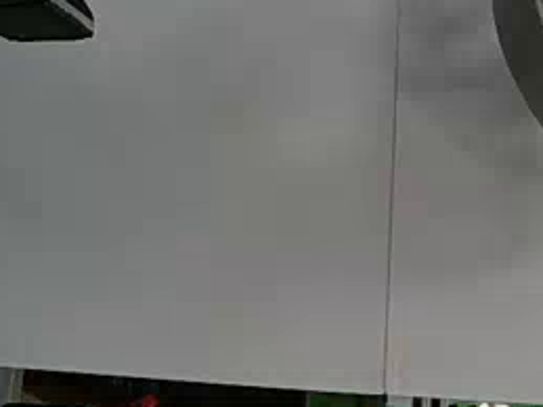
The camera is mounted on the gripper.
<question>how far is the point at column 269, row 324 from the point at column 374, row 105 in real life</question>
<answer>Straight line: 215 mm.</answer>
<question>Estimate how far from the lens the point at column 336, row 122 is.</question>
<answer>Somewhere near 410 mm.</answer>
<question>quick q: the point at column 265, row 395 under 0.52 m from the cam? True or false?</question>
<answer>false</answer>
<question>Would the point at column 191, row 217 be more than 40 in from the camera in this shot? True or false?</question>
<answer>false</answer>
